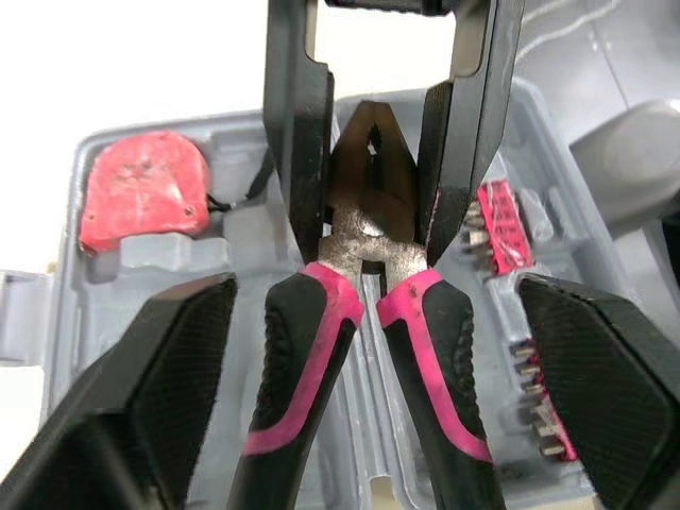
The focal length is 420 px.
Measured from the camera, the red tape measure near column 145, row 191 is 20.0cm away.
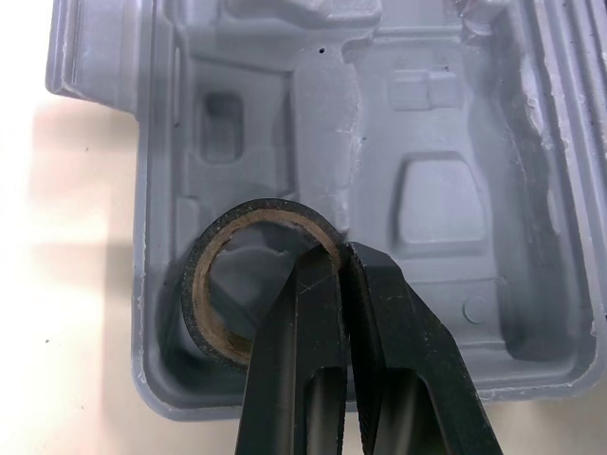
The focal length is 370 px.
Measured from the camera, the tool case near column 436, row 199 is 11.0cm away.
